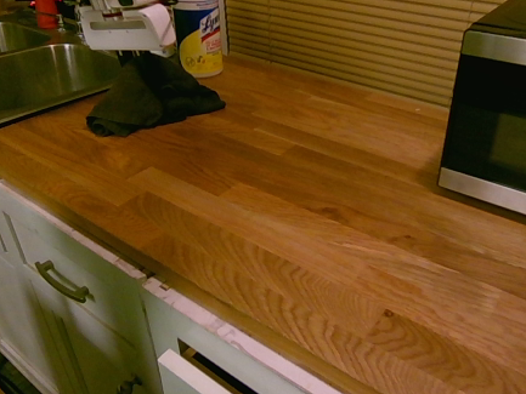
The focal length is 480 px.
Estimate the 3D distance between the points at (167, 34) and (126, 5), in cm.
7.8
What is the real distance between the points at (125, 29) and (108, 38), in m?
0.054
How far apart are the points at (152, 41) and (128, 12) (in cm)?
6.0
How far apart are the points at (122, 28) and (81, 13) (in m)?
0.099
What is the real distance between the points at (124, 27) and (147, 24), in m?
0.066
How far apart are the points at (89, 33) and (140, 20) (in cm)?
14.4
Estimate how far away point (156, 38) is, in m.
0.823
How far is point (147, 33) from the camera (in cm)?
83.0
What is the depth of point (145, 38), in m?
0.839
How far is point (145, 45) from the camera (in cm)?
84.8
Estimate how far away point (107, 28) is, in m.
0.874
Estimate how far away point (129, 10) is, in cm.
81.1
